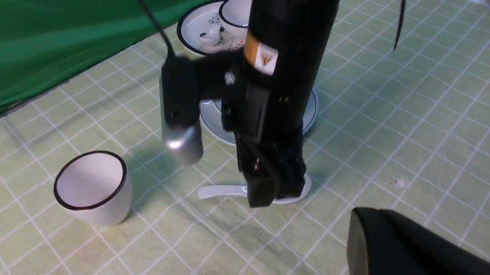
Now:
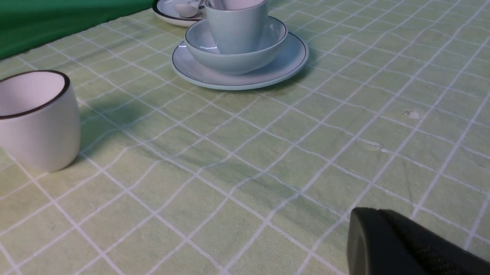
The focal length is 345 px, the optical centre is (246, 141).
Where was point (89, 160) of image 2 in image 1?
[139, 215]
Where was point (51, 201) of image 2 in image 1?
[115, 254]
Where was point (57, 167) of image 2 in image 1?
[115, 223]
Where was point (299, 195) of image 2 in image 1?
[301, 263]
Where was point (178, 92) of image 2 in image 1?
[205, 142]
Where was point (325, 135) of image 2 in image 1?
[326, 201]
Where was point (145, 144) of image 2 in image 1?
[181, 202]
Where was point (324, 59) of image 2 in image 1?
[332, 109]
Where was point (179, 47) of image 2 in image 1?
hidden
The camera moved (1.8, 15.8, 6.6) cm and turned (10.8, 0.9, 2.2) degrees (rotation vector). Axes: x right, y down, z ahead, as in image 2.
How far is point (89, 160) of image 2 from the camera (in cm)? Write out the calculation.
Same point in image 1: (139, 215)
Lens distortion: small
Corrected for the turn = (139, 215) rotated by (-10.8, -0.9, -2.2) degrees = (131, 292)
Disparity in y = 292 - 160 = 132 px
Pixels from centre = 292 - 141 = 151 px
Depth = (focal length · move down - pixels from centre · move ahead) / disparity = (345 · 15.8 - 151 · 6.6) / 132 = (5451 - 996.6) / 132 = 4454.4 / 132 = 33.7 cm
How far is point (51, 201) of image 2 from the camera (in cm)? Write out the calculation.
Same point in image 1: (115, 254)
Lens distortion: small
Corrected for the turn = (115, 254) rotated by (-10.8, -0.9, -2.2) degrees = (103, 339)
Disparity in y = 339 - 201 = 138 px
Pixels from centre = 339 - 141 = 198 px
Depth = (focal length · move down - pixels from centre · move ahead) / disparity = (345 · 15.8 - 198 · 6.6) / 138 = (5451 - 1306.8) / 138 = 4144.2 / 138 = 30.0 cm
